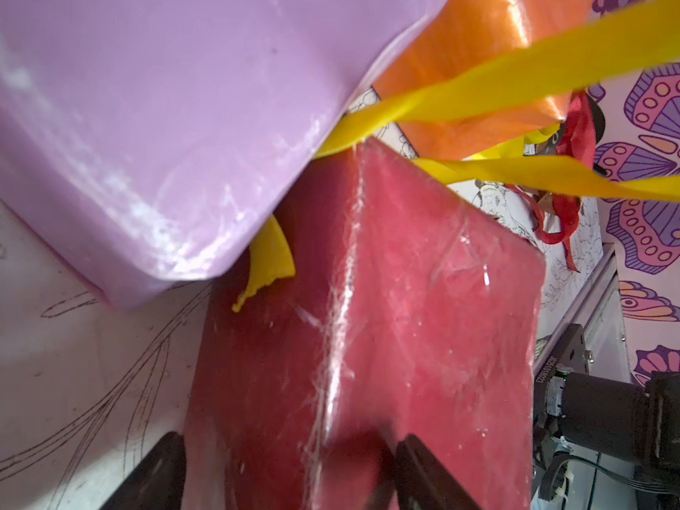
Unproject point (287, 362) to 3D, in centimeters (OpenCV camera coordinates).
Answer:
(-1.4, 2.6, 8.5)

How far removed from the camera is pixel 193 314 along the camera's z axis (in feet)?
0.421

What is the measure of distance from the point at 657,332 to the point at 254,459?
712 mm

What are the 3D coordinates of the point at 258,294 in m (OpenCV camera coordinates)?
(-0.025, 0.011, 0.100)

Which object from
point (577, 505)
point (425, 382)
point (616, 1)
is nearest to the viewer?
point (425, 382)

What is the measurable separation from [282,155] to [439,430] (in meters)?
0.093

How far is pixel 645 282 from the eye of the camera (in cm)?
57.1

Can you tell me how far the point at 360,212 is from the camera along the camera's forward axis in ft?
0.283

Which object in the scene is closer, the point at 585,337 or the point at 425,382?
the point at 425,382

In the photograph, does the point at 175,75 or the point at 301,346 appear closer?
the point at 175,75

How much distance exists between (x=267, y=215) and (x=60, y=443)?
4.16 inches

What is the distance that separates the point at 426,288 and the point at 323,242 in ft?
0.126

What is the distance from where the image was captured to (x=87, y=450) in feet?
0.333

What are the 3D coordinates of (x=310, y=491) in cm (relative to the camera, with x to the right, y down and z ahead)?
(-0.7, 5.0, 7.4)

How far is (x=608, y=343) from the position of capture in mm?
542

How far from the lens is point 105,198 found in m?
0.046

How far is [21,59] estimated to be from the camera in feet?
0.128

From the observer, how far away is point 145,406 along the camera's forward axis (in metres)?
0.115

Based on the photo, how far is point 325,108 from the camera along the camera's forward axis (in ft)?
0.247

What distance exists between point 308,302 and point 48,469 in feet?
0.333

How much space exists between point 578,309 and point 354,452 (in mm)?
473

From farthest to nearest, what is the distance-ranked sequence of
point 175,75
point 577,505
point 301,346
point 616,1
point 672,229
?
point 672,229 > point 616,1 > point 577,505 > point 301,346 > point 175,75

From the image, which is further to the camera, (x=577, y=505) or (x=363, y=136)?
(x=577, y=505)
